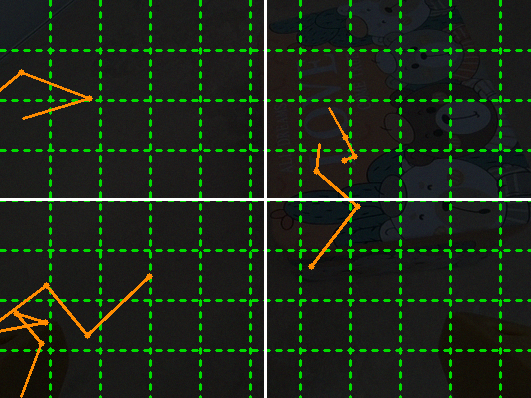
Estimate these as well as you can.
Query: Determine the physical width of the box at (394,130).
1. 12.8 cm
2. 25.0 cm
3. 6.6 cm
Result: 1
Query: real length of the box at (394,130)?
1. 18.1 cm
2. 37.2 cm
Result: 1
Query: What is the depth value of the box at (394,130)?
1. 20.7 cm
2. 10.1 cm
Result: 1
